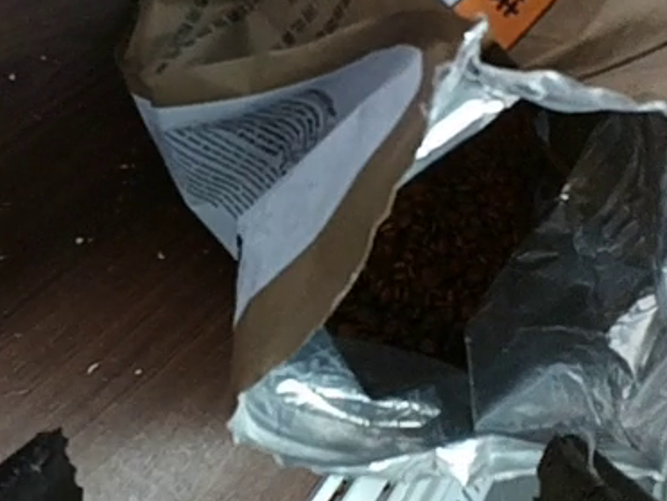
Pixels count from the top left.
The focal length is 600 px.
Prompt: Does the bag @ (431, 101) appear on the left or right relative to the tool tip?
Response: Right, I think.

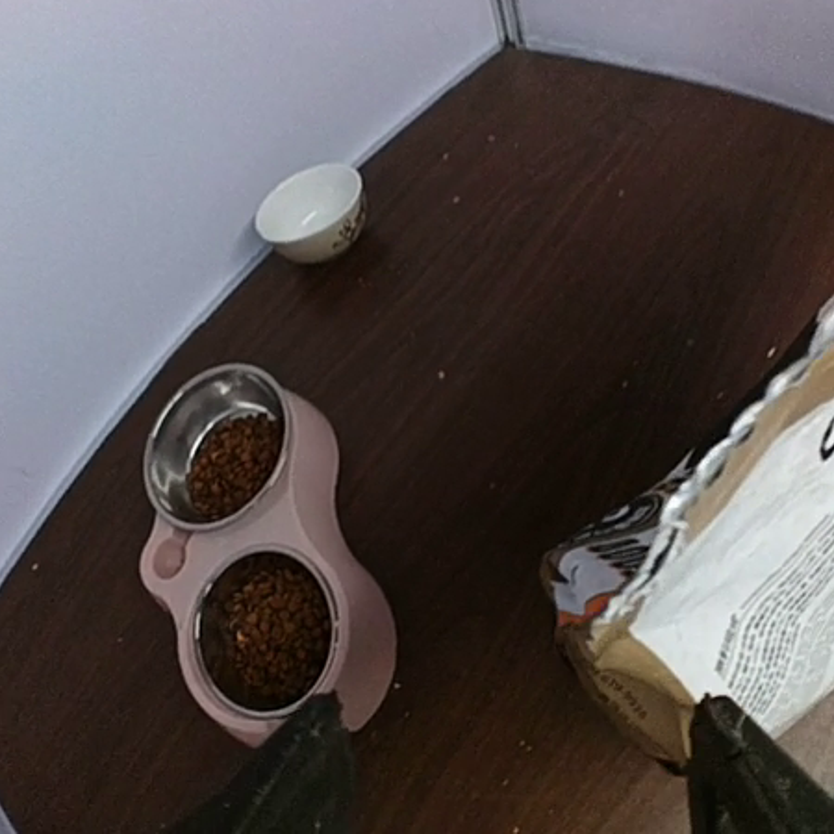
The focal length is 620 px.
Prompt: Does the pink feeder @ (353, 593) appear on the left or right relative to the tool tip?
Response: Left, I think.

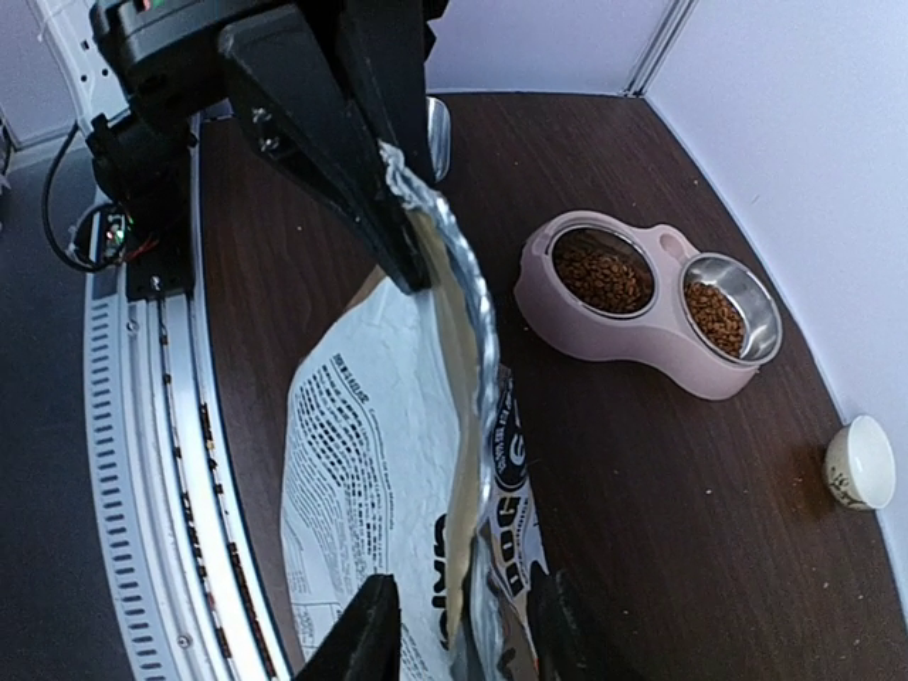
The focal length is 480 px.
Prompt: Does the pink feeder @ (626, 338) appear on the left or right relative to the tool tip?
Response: Right, I think.

